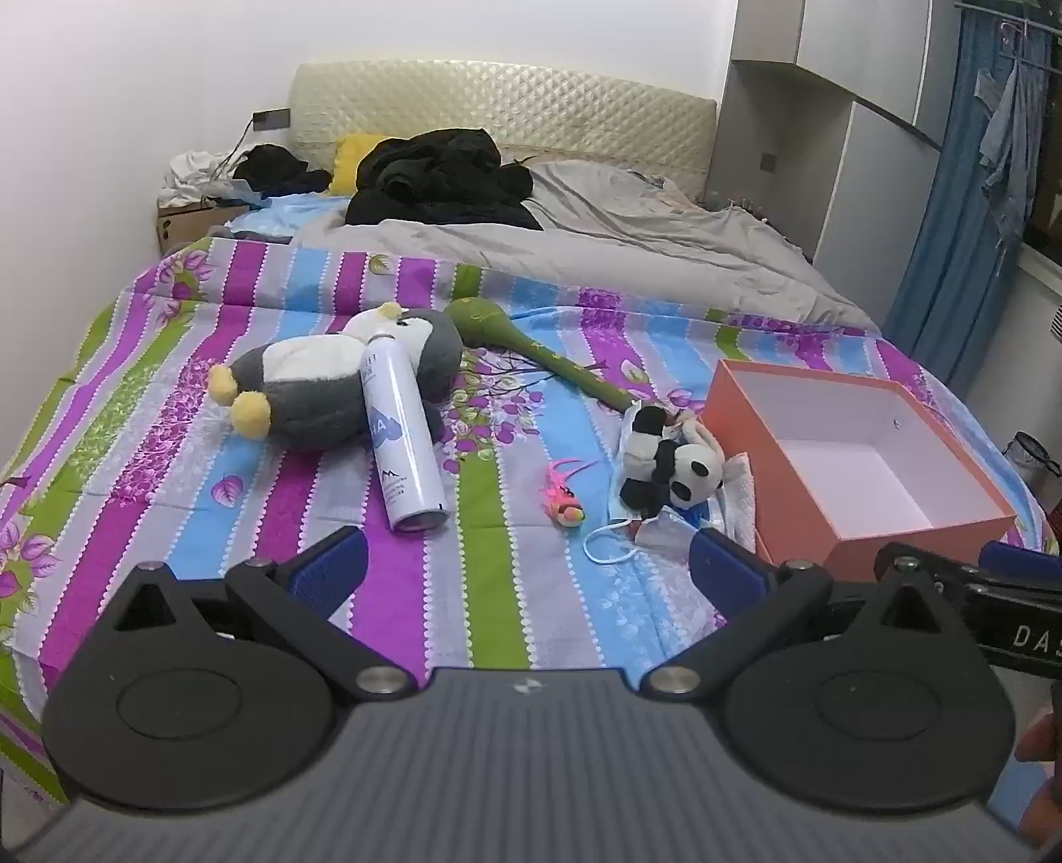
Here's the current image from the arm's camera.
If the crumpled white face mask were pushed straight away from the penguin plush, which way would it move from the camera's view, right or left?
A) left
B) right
B
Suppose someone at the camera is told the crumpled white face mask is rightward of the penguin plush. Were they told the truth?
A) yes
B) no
A
